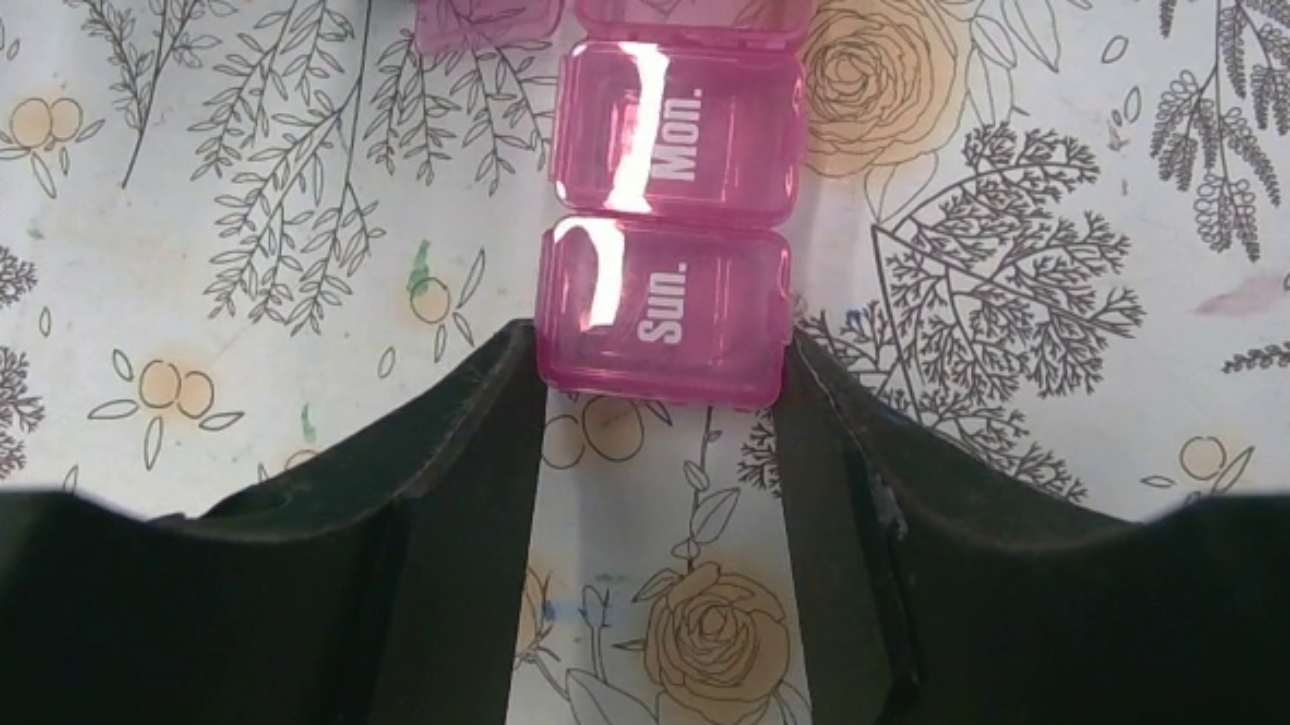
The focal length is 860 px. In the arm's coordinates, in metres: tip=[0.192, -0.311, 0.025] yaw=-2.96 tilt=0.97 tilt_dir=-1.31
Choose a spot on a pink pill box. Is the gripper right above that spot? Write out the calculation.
Pink pill box: at (653, 308)
Spot straight below the gripper: (660, 345)
Error right in the image ≈ 0.001 m
Error up in the image ≈ 0.006 m
Image right, in the arm's axes = (cos(yaw), sin(yaw)) = (cos(-2.96), sin(-2.96)) = (-0.984, -0.181)
Image up, in the arm's axes = (-sin(yaw), cos(yaw)) = (0.181, -0.984)
Move = error right · image right + error up · image up = 0.001 · (-0.984, -0.181) + 0.006 · (0.181, -0.984) = (0.000, -0.006) m
Target = tip + move = (0.192, -0.311) + (0.000, -0.006) = (0.192, -0.317) m
Length of the move = √(0.000² + (-0.006)²) = 0.006 m
Lined up (within 0.02 m)? 0.006 < 0.02, so yes
